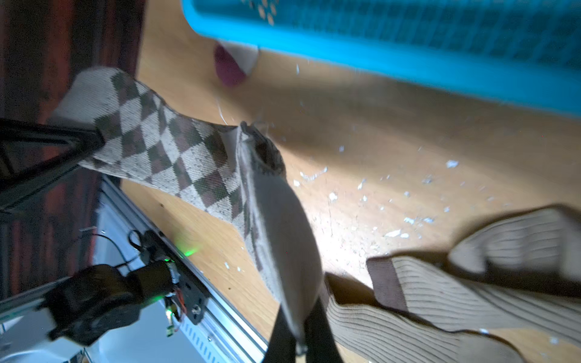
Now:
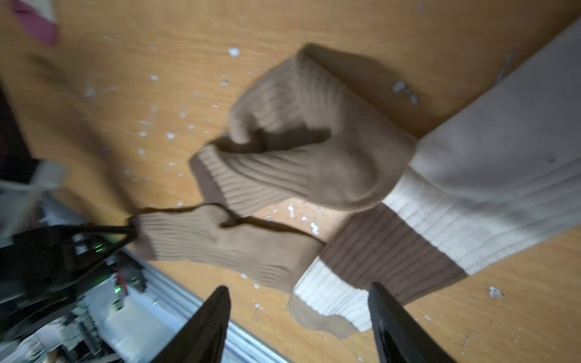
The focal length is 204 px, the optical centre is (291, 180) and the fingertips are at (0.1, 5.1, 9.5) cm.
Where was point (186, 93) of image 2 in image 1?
[376, 172]
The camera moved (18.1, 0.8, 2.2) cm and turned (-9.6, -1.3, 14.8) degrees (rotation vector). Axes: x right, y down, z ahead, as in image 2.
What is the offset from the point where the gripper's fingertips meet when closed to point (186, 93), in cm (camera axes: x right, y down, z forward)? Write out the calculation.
Same point in image 1: (376, 172)
Lens distortion: small
Without the rotation = (376, 172) rotated by (9.6, 1.3, -14.8) degrees = (375, 114)
Shift in x = 375 - 186 = 189 px
Pixels from centre = 375 - 291 = 84 px
Depth = (focal length * move right - pixels from centre * move ahead) / shift = (204 * 18.1 - 84 * 2.2) / 189 = (3692.4 - 184.8) / 189 = 3507.6 / 189 = 18.6 cm
Right of the camera: about -9.7 cm
Down from the camera: about -7.4 cm
Offset = (right, down, depth) - fingertips = (-9.7, -7.4, 18.6) - (0.1, 5.1, 9.5) = (-9.8, -12.5, 9.1) cm
Between the fingers? no
